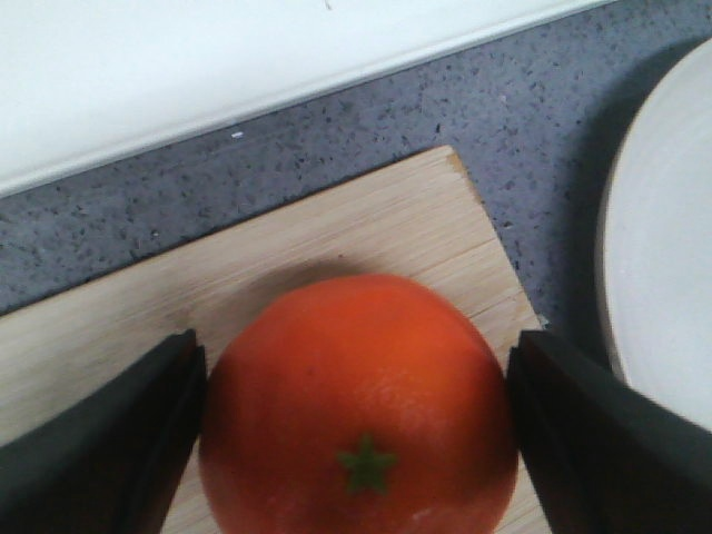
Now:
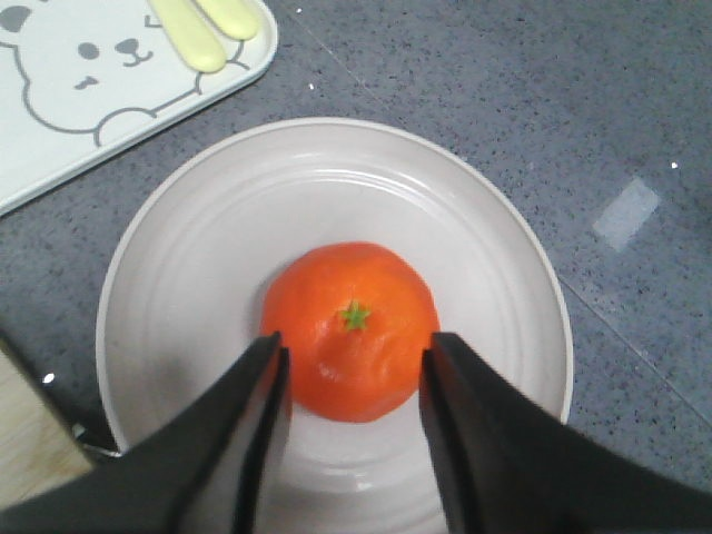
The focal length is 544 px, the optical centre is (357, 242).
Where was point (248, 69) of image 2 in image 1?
out of view
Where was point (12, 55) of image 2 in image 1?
out of view
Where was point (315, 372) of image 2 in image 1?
out of view
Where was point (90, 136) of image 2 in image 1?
out of view
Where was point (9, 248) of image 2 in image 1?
[466, 89]
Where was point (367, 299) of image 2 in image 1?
moved
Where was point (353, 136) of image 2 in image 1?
out of view
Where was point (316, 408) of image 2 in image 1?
out of view
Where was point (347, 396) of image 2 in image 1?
out of view
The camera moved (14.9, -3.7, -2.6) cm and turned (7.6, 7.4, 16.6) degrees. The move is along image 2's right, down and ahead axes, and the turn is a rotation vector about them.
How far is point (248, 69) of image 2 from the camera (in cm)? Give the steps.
In image 1: out of view, so can't triangulate
Depth ~ 28.6 cm
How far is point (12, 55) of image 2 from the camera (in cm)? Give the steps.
In image 1: out of view, so can't triangulate
Depth ~ 26.6 cm
